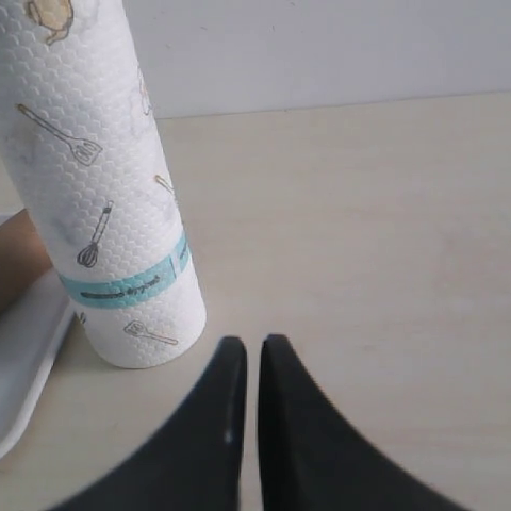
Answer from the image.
For the fingers to line up with the roll @ (49,68), the hand should shift 87 mm left.
Counting only the direction the gripper points, the roll @ (49,68) is ahead of the jaw tips by 136 mm.
In this camera frame, the fingers aim at the roll @ (49,68) once they move up.
